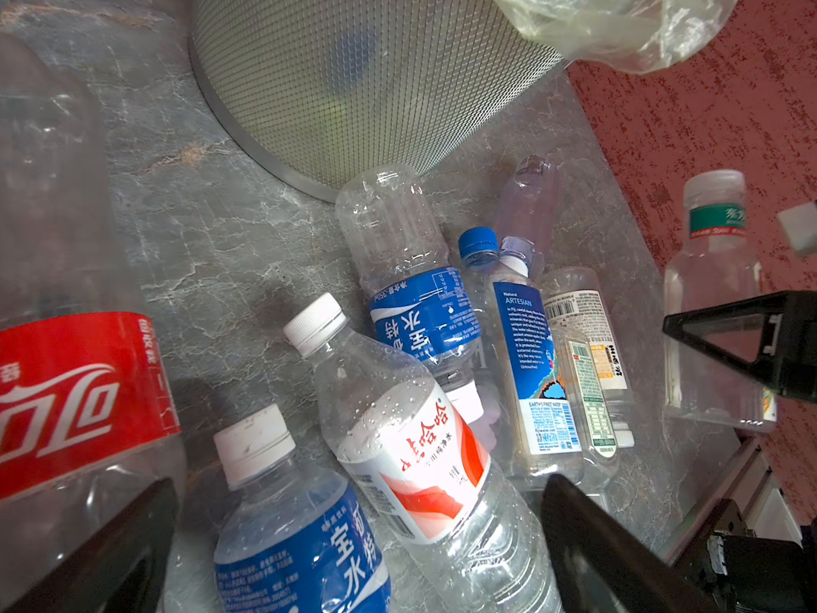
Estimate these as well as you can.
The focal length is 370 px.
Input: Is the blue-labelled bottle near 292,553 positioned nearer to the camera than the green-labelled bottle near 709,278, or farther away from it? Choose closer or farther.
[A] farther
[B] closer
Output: [B]
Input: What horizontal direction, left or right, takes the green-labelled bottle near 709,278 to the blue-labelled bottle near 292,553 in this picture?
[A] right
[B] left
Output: [B]
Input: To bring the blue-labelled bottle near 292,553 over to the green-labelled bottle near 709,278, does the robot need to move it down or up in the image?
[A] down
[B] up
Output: [B]
